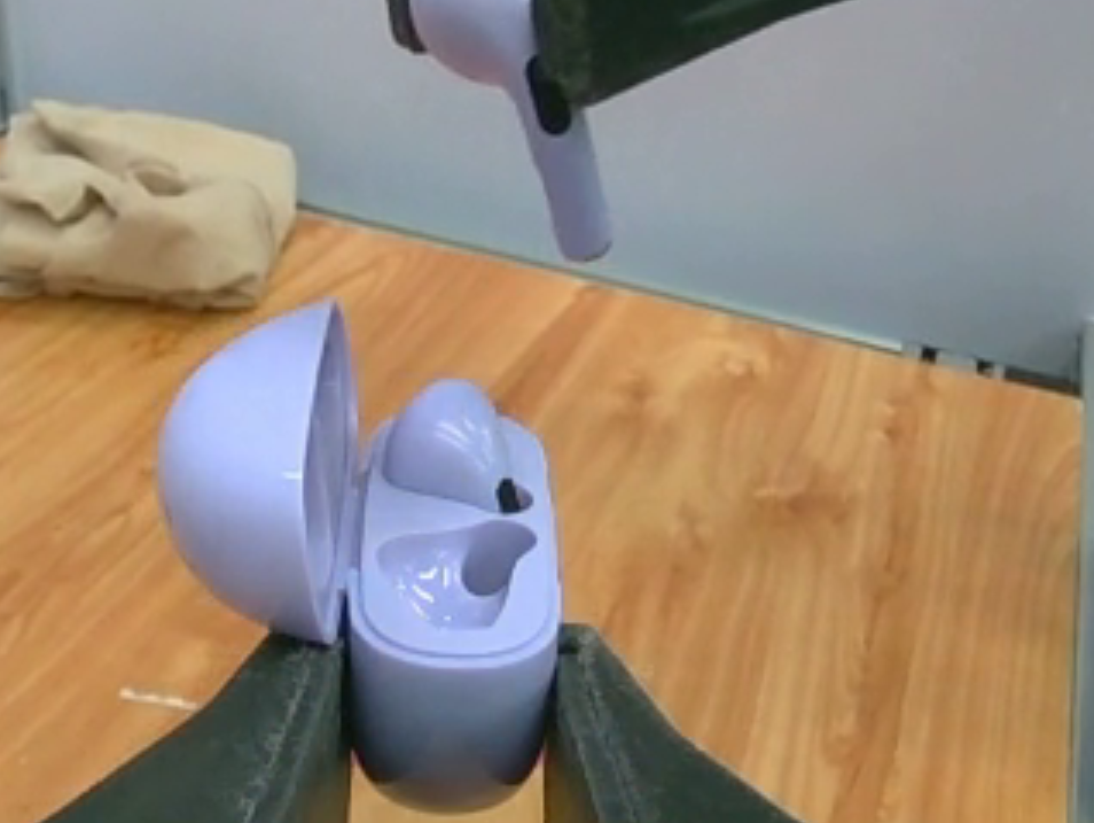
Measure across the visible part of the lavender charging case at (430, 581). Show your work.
Actual span ≈ 4.6 cm
Edges: (228, 346), (544, 714)
Span in the image = √((544 − 228)² + (714 − 346)²) = 485 px
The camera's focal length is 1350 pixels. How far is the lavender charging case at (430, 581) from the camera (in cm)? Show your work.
Depth = focal length × actual span / span in the image = 1350 × 4.6 / 485 = 12.8 cm
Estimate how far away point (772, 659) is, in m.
0.495
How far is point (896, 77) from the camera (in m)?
0.715
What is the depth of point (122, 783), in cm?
9.4
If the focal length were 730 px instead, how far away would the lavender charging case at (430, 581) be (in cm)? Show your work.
Depth = focal length × actual span / span in the image = 730 × 4.6 / 485 = 6.9 cm
